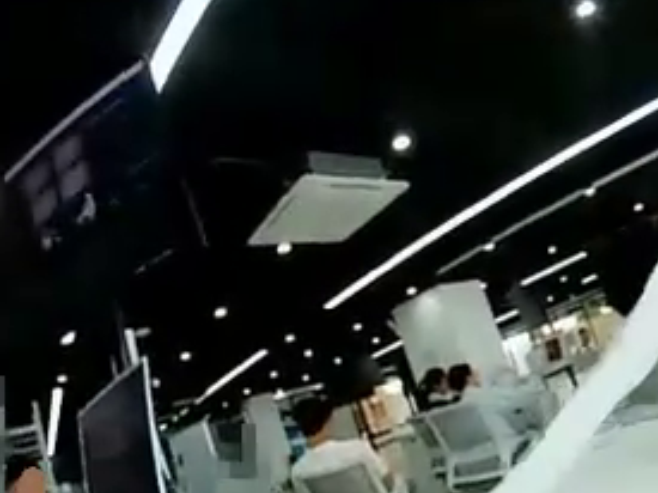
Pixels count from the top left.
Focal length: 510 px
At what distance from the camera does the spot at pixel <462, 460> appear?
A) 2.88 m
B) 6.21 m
A
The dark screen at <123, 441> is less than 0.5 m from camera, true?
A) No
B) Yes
A
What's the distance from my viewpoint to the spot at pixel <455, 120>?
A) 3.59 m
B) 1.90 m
A
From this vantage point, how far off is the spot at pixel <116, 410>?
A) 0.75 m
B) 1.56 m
A
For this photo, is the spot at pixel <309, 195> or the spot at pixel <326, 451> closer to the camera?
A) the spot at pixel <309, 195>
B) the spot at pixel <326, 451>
B
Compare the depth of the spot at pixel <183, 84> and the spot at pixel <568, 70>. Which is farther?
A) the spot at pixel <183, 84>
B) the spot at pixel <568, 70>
B
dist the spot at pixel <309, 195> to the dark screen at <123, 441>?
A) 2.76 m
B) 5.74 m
A
